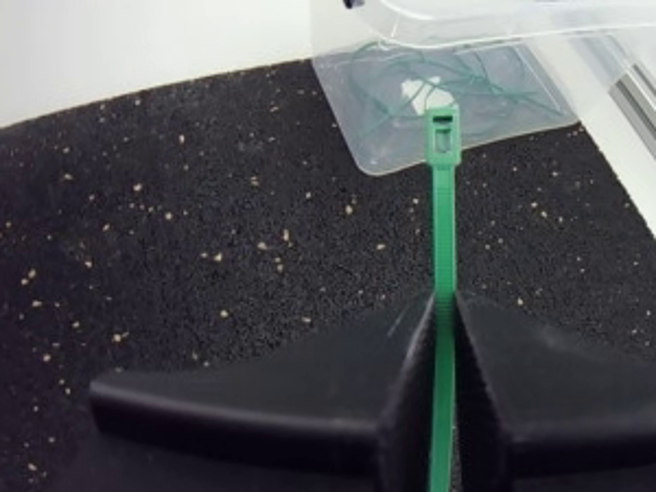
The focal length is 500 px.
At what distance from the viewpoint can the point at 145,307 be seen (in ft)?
1.049

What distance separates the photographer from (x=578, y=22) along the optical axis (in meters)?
0.228

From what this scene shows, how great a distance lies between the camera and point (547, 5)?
22.2 centimetres

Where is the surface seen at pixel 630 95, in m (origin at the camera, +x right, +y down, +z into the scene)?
(0.318, -0.157, 0.440)

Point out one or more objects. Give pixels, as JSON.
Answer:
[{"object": "green tie", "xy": [440, 219]}]

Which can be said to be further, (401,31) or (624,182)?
(624,182)

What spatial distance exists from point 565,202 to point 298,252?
0.731ft

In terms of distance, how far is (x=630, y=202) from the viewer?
38.5 cm

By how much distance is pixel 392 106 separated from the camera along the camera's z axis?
39.5 centimetres

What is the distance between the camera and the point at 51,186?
34.8 centimetres

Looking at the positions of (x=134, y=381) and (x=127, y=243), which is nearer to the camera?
(x=134, y=381)

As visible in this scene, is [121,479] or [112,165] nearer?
[121,479]

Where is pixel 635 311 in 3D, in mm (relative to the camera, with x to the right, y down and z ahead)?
(238, 60, 339)

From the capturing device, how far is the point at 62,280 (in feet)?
1.049

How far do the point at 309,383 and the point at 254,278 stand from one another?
0.939 ft

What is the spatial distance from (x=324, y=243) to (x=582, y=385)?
1.000 feet

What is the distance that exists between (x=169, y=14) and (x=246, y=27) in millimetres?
86

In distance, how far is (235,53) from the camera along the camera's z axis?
17.15 inches
